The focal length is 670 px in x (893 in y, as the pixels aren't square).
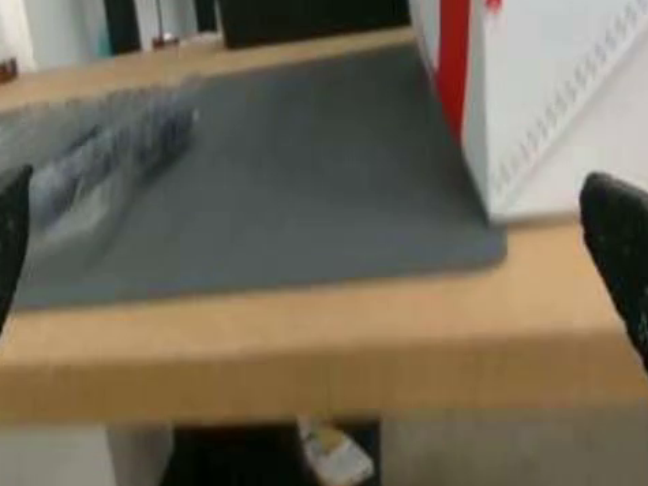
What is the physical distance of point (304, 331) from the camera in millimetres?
247

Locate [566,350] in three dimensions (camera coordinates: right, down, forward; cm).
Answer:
(7.8, 2.5, 22.9)

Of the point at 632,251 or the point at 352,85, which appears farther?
the point at 352,85

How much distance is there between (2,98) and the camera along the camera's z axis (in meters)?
0.762

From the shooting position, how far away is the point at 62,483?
3.751ft

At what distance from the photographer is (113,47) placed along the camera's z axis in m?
1.043

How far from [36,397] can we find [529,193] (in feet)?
0.684

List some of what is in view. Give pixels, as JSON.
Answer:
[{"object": "container", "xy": [104, 159]}]

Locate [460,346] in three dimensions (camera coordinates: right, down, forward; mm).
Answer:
(45, 25, 232)

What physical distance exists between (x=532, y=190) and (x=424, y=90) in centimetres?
21.5

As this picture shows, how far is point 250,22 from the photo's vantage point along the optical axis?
30.14 inches

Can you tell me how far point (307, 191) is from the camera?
1.168ft

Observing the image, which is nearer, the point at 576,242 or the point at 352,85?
the point at 576,242

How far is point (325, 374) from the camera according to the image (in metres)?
0.240

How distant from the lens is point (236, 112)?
525 millimetres

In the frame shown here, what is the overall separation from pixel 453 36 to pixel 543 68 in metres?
0.054

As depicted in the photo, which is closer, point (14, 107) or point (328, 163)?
point (328, 163)

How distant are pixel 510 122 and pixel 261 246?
4.57 inches
